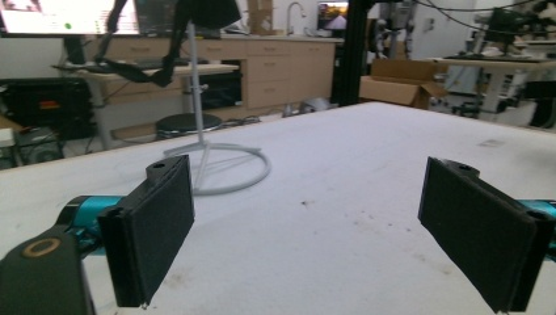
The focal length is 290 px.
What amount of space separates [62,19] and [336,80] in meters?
3.225

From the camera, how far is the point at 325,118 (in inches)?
21.87

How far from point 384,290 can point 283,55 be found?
332.6 cm

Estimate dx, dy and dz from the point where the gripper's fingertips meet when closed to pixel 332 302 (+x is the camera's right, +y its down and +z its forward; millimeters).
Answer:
(21, 75, 48)

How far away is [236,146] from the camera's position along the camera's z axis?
15.25 inches

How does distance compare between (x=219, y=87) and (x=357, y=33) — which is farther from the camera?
(x=219, y=87)

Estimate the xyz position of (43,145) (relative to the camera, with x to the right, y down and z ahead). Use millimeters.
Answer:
(-1088, -59, 1310)

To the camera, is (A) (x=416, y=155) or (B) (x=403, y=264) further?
(A) (x=416, y=155)

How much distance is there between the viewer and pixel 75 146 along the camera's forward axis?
219.1 centimetres

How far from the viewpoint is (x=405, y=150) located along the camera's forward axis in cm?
39.8

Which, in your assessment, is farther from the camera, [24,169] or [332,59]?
[332,59]

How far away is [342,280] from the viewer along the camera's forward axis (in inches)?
6.93

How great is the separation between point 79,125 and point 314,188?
2666 millimetres

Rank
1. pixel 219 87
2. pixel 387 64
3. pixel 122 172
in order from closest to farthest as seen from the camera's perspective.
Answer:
pixel 122 172, pixel 387 64, pixel 219 87

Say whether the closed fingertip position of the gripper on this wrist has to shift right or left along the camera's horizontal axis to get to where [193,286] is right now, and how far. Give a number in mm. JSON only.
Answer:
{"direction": "left", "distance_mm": 60}

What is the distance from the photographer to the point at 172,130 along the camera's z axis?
1.246 meters

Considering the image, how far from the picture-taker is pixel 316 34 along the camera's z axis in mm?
3876

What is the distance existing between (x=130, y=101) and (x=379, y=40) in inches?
120.78

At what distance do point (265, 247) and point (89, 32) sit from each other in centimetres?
163.0

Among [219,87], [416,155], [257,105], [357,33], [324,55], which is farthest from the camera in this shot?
[324,55]

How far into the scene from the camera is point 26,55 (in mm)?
2349

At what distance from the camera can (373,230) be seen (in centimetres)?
22.5

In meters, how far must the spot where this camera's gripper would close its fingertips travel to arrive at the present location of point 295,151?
0.275

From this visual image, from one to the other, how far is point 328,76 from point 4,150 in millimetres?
3389

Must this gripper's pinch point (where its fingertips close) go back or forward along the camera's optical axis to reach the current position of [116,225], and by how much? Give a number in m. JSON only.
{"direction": "back", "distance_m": 0.052}

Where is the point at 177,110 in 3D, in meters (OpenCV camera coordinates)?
(-0.702, -0.326, 1.985)

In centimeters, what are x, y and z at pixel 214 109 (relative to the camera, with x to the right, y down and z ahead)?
(-66.1, -49.8, 295.3)
